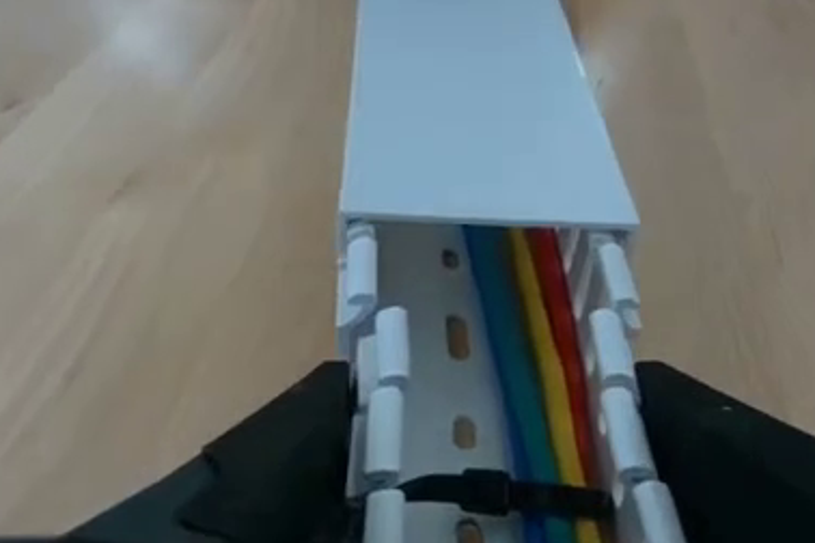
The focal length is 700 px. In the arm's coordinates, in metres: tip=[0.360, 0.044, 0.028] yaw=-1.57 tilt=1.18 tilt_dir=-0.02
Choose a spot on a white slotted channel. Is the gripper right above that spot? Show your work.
White slotted channel: pixel (371, 397)
Going straight down, the gripper lands at: (490, 464)
Offset right in the image ≈ -0.019 m
Offset up in the image ≈ -0.009 m (as if seen from straight overhead; perspective puts the point's pixel above the landing spot)
Image right, in the arm's axes = (cos(yaw), sin(yaw)) = (cos(-1.57), sin(-1.57)) = (0.001, -1.000)
Image up, in the arm's axes = (-sin(yaw), cos(yaw)) = (1.000, 0.001)
Move = offset right * image right + offset up * image up = -0.019 * (0.001, -1.000) + (-0.009) * (1.000, 0.001) = (-0.009, 0.019) m
Goal = tip + move = (0.360, 0.044) + (-0.009, 0.019) = (0.351, 0.063) m
Distance to move = sqrt((-0.009)^2 + 0.019^2) = 0.021 m
Lined up (within 0.02 m)? 0.021 >= 0.02, so no
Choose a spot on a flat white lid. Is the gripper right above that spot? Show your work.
Flat white lid: pixel (473, 63)
Going straight down, the gripper lands at: (490, 464)
Offset right in the image ≈ -0.003 m
Offset up in the image ≈ 0.077 m
Image right, in the arm's axes = (cos(yaw), sin(yaw)) = (cos(-1.57), sin(-1.57)) = (0.001, -1.000)
Image up, in the arm's axes = (-sin(yaw), cos(yaw)) = (1.000, 0.001)
Move = offset right * image right + offset up * image up = -0.003 * (0.001, -1.000) + 0.077 * (1.000, 0.001) = (0.077, 0.003) m
Goal = tip + move = (0.360, 0.044) + (0.077, 0.003) = (0.437, 0.047) m
Distance to move = sqrt(0.077^2 + 0.003^2) = 0.077 m
Lined up (within 0.02 m)? 0.077 >= 0.02, so no
